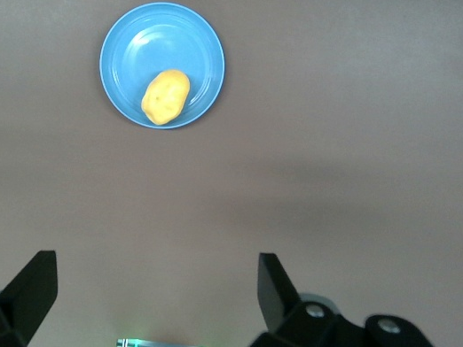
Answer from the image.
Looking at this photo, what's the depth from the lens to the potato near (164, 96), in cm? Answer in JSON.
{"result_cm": 52.9}
